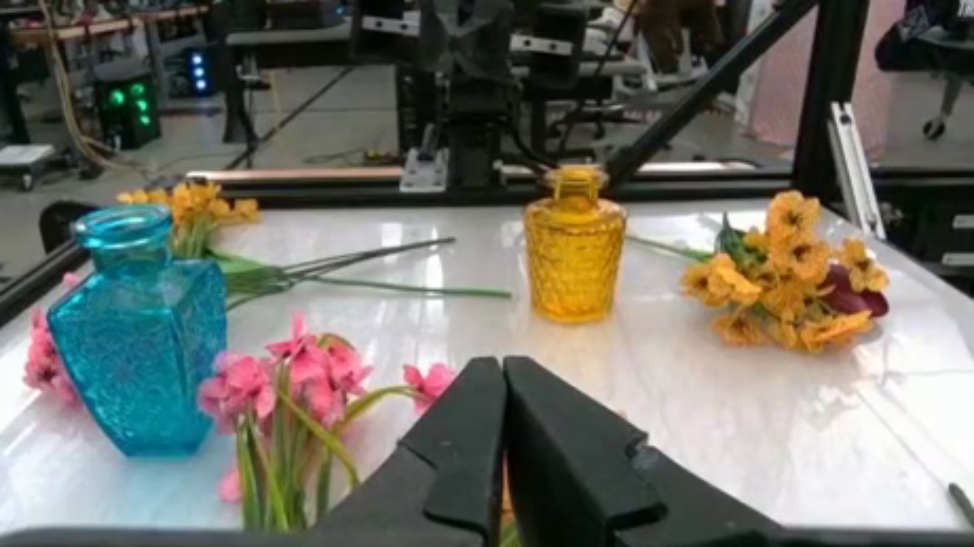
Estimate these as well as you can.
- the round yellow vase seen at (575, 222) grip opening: 64 millimetres
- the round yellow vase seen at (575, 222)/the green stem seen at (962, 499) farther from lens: the round yellow vase
